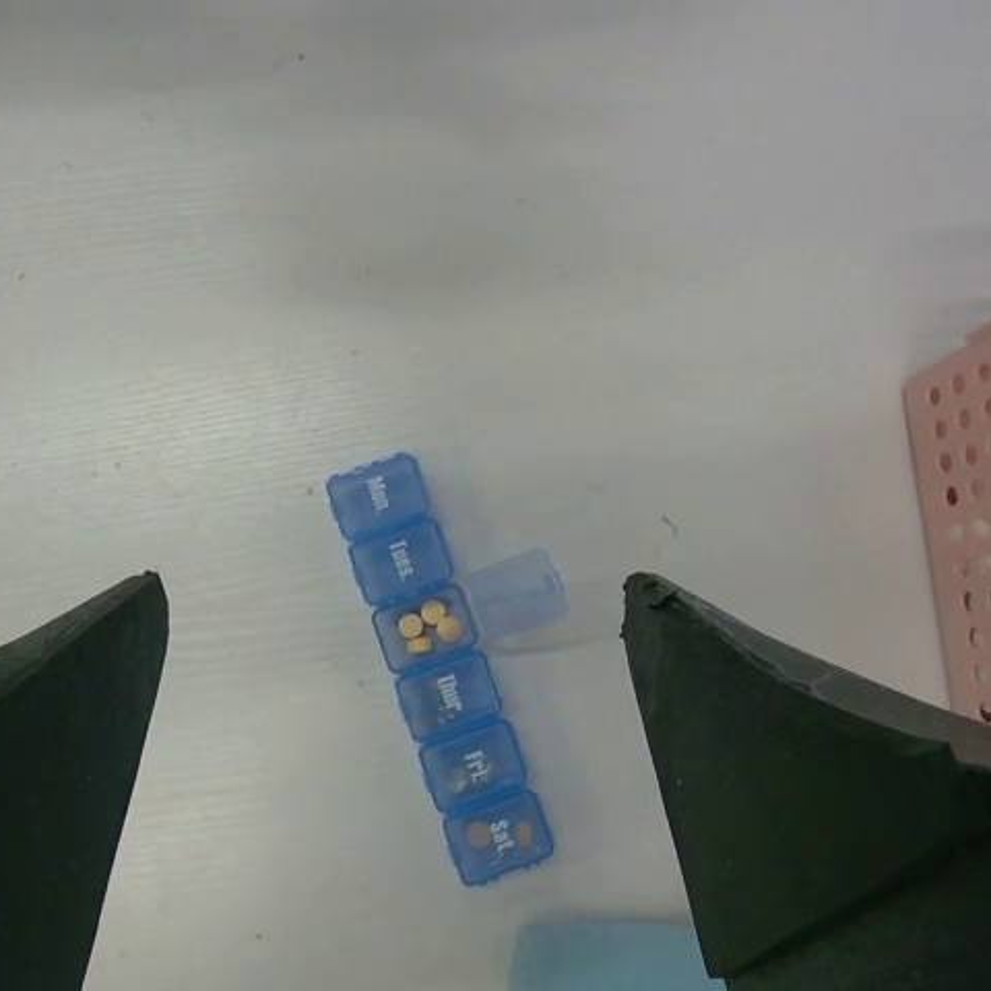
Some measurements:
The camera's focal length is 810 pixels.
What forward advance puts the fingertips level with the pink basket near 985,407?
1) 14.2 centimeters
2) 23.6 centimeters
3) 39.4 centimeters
1
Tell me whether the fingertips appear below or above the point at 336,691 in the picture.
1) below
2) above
2
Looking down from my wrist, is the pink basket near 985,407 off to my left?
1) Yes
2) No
2
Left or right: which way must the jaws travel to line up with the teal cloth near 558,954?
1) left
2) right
2
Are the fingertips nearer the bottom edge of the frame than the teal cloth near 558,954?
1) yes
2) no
2
